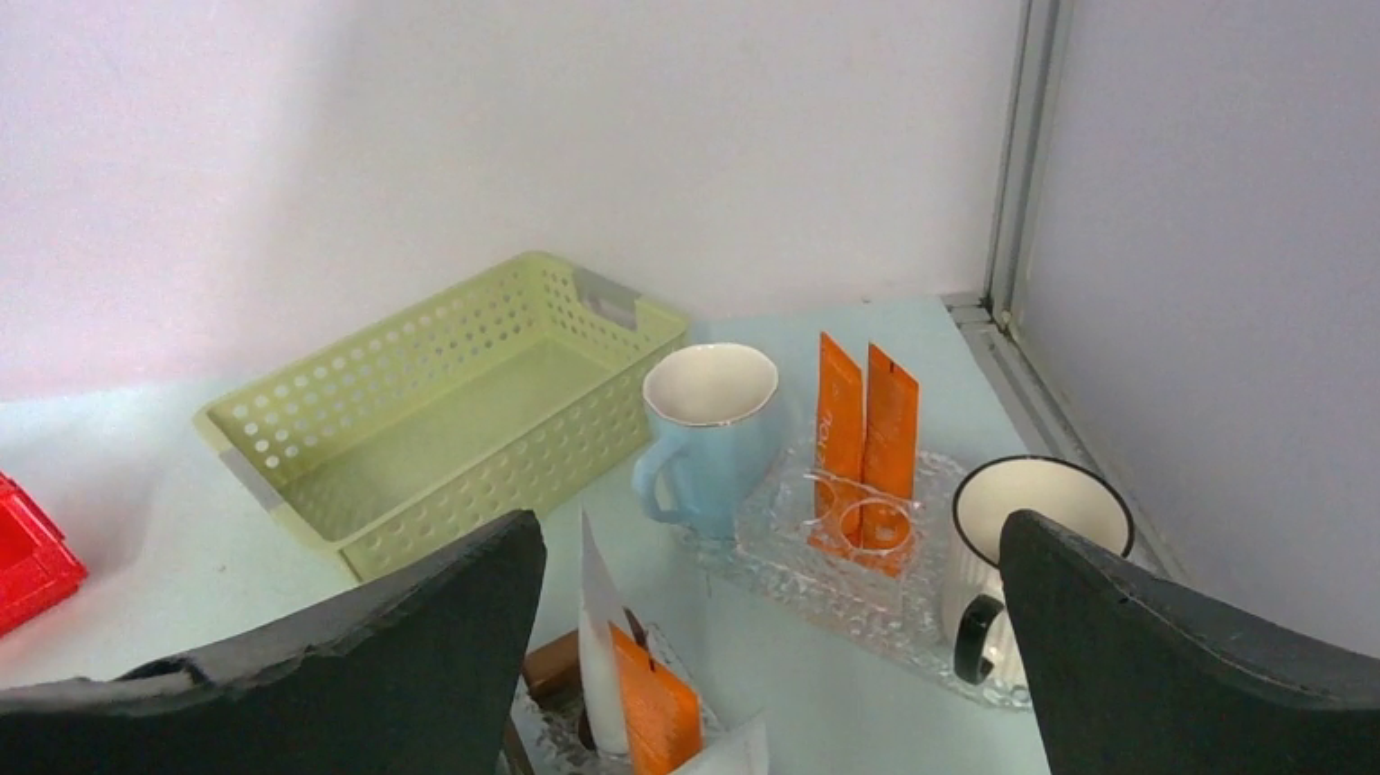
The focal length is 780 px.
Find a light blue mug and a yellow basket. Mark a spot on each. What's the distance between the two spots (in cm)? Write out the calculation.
Light blue mug: pixel (728, 440), depth ≈ 44.4 cm
Yellow basket: pixel (447, 422), depth ≈ 63.1 cm
Gap across the image ≈ 24.0 cm
Depth gap = 63.1 − 44.4 = 18.7 cm
Distance = √(gap across the image² + depth gap²) = √(24.0² + 18.7²) = 30.4 cm
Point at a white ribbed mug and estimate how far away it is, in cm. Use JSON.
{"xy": [1031, 482], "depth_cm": 41.8}
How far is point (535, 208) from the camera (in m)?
0.667
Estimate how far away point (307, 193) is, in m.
0.633
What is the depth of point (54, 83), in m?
0.564
